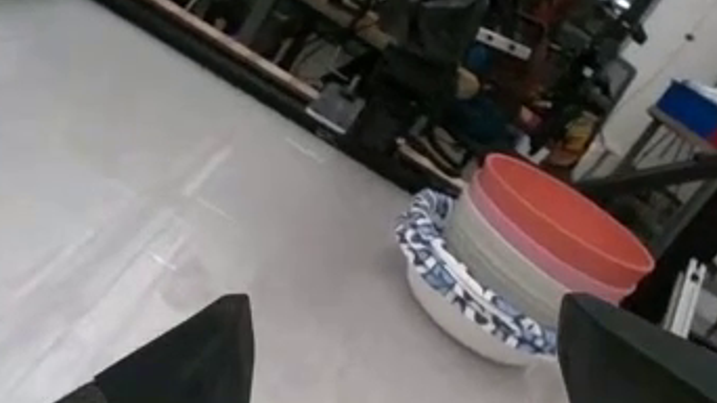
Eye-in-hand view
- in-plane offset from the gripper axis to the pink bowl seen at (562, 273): right: 14.4 centimeters, down: 15.1 centimeters
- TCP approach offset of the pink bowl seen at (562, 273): 34.0 centimeters
